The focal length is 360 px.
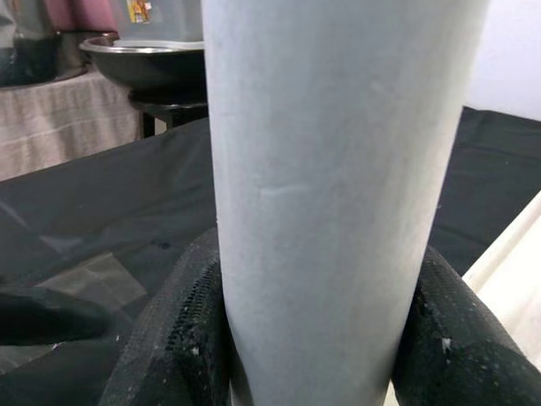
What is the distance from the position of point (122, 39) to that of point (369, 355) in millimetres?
869

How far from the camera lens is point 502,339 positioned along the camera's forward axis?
58 millimetres

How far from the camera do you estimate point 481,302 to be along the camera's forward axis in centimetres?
6.4

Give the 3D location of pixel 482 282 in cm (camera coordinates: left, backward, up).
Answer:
(-13.5, -22.6, -5.1)

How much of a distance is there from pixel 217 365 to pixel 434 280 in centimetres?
4.3

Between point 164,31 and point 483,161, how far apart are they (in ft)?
1.956

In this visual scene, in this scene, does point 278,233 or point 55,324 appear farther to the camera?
point 55,324

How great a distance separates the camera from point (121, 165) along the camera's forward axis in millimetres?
396

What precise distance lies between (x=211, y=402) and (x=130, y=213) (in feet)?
0.904

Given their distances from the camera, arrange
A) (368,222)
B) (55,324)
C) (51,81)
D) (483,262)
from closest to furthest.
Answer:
(368,222)
(55,324)
(483,262)
(51,81)

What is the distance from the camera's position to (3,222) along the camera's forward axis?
309 millimetres

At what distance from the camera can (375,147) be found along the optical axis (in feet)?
0.166

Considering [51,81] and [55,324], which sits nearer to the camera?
[55,324]

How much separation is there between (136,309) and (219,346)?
17.2 centimetres

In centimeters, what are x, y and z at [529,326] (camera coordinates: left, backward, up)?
(-13.9, -19.0, -6.6)

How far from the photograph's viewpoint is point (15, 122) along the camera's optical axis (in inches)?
28.39

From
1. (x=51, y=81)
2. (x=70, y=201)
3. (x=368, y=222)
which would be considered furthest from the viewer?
(x=51, y=81)

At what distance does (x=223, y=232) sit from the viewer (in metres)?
0.060

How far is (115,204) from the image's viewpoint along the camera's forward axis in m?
0.326

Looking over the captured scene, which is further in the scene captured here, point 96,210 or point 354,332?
point 96,210

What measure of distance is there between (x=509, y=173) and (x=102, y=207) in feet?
1.282

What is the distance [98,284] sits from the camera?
23.8cm

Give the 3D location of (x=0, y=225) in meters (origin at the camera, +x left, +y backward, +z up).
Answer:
(0.231, -0.306, -0.019)
